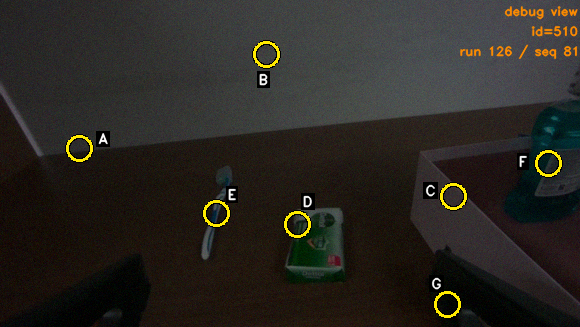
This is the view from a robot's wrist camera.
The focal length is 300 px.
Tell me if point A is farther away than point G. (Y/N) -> Y
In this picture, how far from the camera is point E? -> 15.3 inches
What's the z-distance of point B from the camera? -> 21.7 inches
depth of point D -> 12.8 inches
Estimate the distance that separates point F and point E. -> 14.5 inches
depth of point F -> 11.1 inches
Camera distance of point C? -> 10.1 inches
